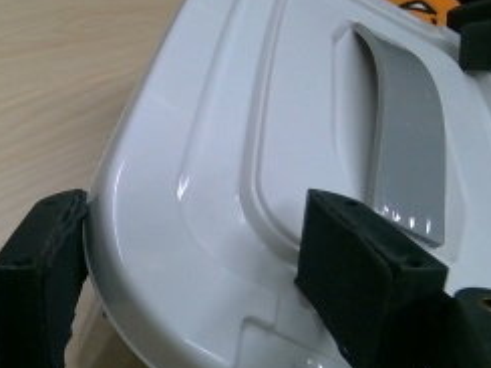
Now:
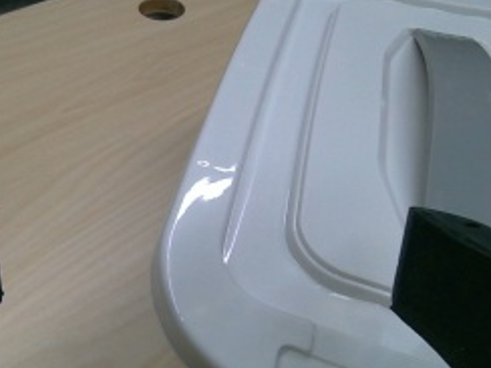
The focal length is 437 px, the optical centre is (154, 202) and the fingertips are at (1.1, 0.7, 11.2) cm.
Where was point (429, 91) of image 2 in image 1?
[377, 77]
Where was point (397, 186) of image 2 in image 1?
[345, 161]
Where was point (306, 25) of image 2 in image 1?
out of view
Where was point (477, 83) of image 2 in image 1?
[418, 81]
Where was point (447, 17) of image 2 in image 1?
[379, 21]
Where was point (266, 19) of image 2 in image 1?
out of view
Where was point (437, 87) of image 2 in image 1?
[381, 74]
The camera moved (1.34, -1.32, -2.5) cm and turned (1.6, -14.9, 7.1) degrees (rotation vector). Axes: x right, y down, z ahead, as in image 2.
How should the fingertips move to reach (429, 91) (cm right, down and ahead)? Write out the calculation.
Same point in image 1: (377, 77)
Lens distortion: small
With the camera's turn undone = (377, 77) rotated by (-1.6, 14.9, -7.1) degrees = (521, 29)
Shift in x = 521 - 429 = 92 px
Pixels from centre = 521 - 154 = 367 px
Depth = (focal length * move right - pixels from centre * move ahead) / shift = (437 * 1.34 - 367 * (-2.5)) / 92 = (585.58 - (-917.5)) / 92 = 1503.08 / 92 = 16.3 cm
Right of the camera ≈ 10.4 cm
Down from the camera ≈ -4.2 cm
Offset = (right, down, depth) - fingertips = (10.4, -4.2, 16.3) - (1.1, 0.7, 11.2) = (9.3, -4.9, 5.1) cm
Between the fingers? no
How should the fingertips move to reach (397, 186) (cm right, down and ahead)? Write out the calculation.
Same point in image 1: (345, 161)
Lens distortion: small
With the camera's turn undone = (345, 161) rotated by (-1.6, 14.9, -7.1) degrees = (493, 133)
Shift in x = 493 - 397 = 96 px
Pixels from centre = 493 - 154 = 339 px
Depth = (focal length * move right - pixels from centre * move ahead) / shift = (437 * 1.34 - 339 * (-2.5)) / 96 = (585.58 - (-847.5)) / 96 = 1433.08 / 96 = 14.9 cm
Right of the camera = (x - centre x) * depth / focal length = (397 - 154) * 14.9 / 437 = 8.3 cm
Down from the camera = (y - centre y) * depth / focal length = (186 - 202) * 14.9 / 437 = -0.5 cm
Offset = (right, down, depth) - fingertips = (8.3, -0.5, 14.9) - (1.1, 0.7, 11.2) = (7.2, -1.2, 3.7) cm
Between the fingers? no
